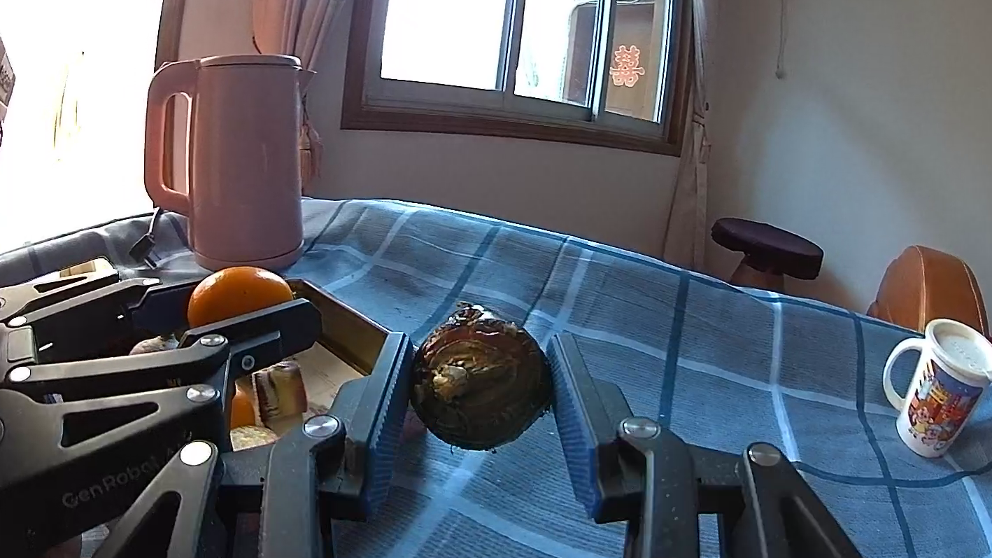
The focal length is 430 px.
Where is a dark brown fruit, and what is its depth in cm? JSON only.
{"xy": [480, 387], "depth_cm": 10.1}
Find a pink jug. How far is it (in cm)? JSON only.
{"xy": [240, 204], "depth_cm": 39.7}
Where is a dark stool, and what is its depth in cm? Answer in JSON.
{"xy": [772, 251], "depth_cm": 158.7}
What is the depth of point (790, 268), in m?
1.543
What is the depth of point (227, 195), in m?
0.391
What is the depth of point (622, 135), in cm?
185.9
